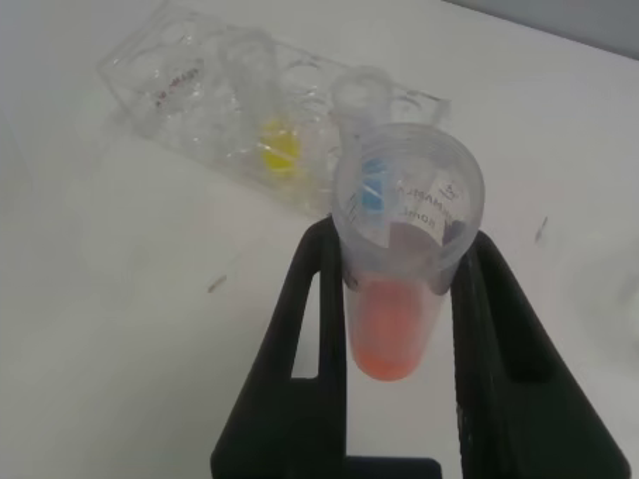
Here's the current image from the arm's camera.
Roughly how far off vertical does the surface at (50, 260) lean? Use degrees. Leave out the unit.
90
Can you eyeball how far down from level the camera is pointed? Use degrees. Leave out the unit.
60
